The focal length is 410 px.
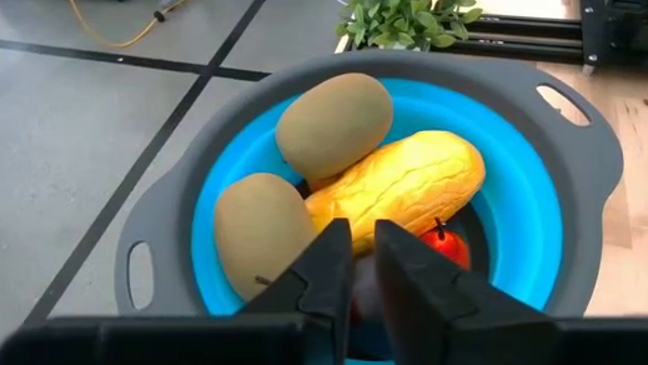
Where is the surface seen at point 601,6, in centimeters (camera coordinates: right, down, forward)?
(39.2, -24.8, 55.6)

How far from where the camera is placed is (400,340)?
84mm

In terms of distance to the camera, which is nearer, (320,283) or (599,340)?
(599,340)

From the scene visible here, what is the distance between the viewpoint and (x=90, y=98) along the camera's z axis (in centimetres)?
199.6

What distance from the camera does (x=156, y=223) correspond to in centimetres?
19.8

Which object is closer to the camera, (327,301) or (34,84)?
(327,301)

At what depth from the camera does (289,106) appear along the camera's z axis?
23.5 cm

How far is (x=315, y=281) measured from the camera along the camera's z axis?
7.1 cm

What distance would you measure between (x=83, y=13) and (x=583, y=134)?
2.97m

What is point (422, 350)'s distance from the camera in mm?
71

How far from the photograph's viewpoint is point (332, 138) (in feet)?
0.73

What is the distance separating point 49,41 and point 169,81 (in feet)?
3.14

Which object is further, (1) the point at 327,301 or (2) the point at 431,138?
(2) the point at 431,138

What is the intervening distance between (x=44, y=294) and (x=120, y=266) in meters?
1.56

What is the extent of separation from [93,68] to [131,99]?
406 mm

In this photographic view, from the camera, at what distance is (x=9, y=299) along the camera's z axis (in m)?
1.43

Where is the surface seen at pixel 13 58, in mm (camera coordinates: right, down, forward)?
(-1778, -711, 2280)

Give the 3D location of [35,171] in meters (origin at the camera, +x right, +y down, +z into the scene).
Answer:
(-1.262, -0.047, 1.761)

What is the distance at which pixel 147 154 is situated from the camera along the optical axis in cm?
173.5

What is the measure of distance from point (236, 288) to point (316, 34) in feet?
6.71

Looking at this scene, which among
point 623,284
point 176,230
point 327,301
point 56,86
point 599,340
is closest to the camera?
point 599,340

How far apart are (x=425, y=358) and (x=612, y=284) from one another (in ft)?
1.31

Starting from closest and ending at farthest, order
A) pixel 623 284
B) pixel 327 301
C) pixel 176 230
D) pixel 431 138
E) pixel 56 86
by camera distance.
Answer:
pixel 327 301
pixel 176 230
pixel 431 138
pixel 623 284
pixel 56 86
